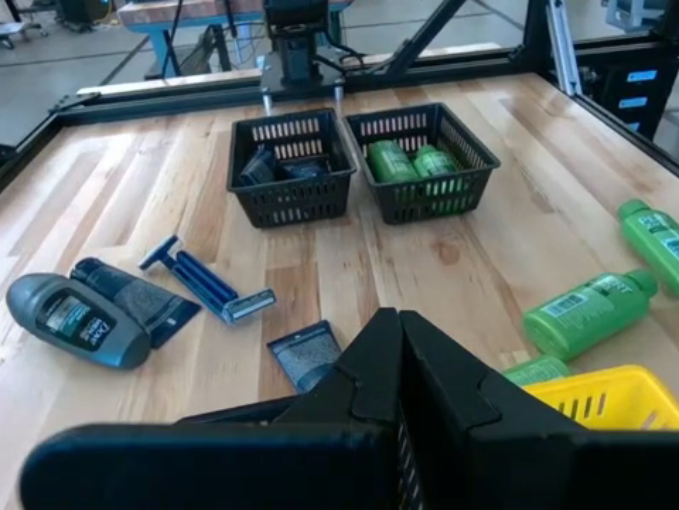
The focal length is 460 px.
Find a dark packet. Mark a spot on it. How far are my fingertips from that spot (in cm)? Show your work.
Where the fingertips would meet: pixel (397, 338), depth ≈ 11.0 cm
Dark packet: pixel (304, 352), depth ≈ 29.5 cm
Ahead = object depth - fingertip depth = 29.5 - 11.0 = 18.5 cm
Right of the fingertips ≈ -4.2 cm
Down from the fingertips ≈ 4.1 cm
Distance = sqrt(ahead^2 + right^2 + down^2) = sqrt(18.5^2 + (-4.2)^2 + 4.1^2) = 19.4 cm
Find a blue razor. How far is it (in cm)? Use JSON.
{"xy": [204, 284], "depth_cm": 36.1}
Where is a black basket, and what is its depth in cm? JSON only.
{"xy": [423, 162], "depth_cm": 45.5}
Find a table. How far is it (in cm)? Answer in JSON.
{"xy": [522, 262], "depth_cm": 36.7}
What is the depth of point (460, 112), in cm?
60.9
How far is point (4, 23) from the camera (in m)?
4.925
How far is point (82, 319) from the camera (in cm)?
30.8
